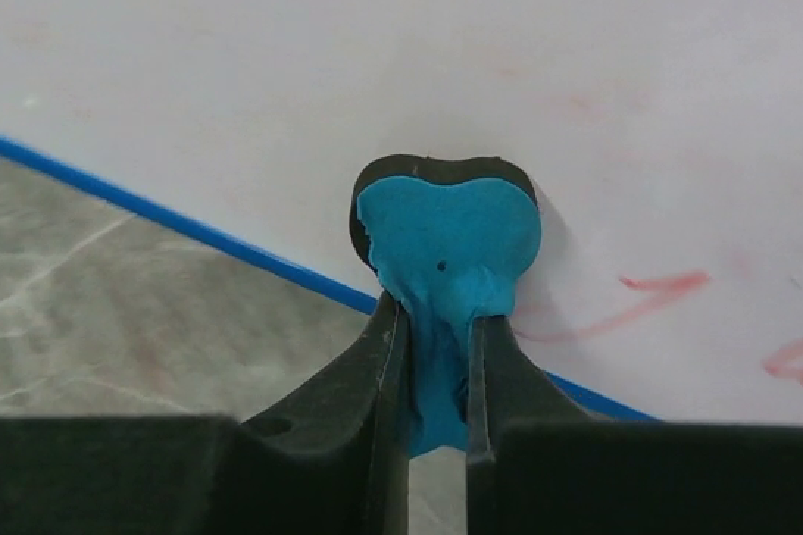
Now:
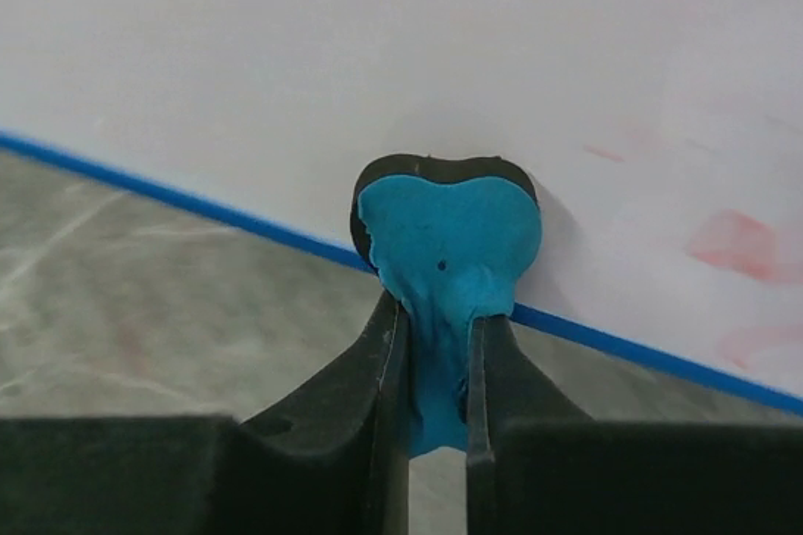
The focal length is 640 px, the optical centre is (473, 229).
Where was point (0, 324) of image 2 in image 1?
[12, 329]
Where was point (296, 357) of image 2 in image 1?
hidden
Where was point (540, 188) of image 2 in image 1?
moved
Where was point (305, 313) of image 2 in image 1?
[329, 339]
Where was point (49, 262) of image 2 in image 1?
[68, 270]
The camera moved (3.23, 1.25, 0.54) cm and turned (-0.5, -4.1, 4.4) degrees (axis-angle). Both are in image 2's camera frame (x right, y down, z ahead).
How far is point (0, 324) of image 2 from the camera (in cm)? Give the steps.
Same point in image 1: (12, 329)
Lens distortion: small
Without the rotation = (12, 329) rotated by (0.5, 4.1, -4.4) degrees = (87, 350)
Parallax in x = 87 - 0 = 87 px
Pixels from centre = 87 - 473 = -386 px
Depth = (focal length * move right - pixels from centre * move ahead) / parallax = (640 * 3.23 - (-386) * 0.54) / 87 = (2067.2 - (-208.44)) / 87 = 2275.64 / 87 = 26.2 cm
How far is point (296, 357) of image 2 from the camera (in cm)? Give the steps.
Same point in image 1: hidden, so can't triangulate
Depth: about 26.5 cm
